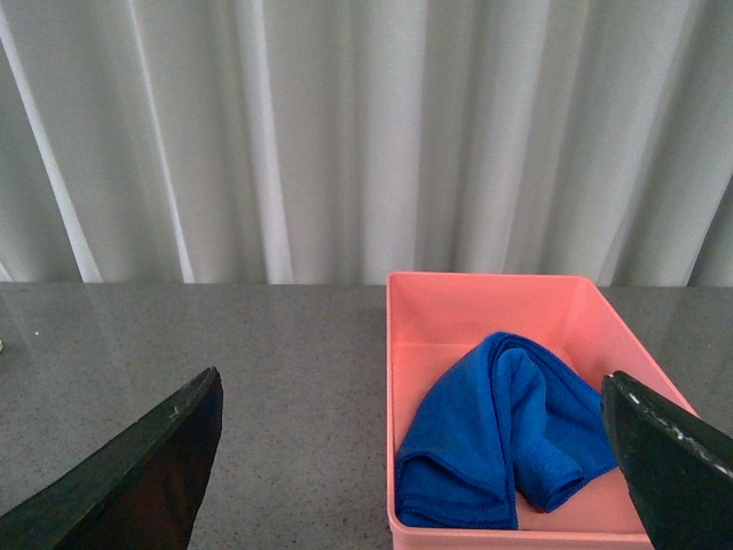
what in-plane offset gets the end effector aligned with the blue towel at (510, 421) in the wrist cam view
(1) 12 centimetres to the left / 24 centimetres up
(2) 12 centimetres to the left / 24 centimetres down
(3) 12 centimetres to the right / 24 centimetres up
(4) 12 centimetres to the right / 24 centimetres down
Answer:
4
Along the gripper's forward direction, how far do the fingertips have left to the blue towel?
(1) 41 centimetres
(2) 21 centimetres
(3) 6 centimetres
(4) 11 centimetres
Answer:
2
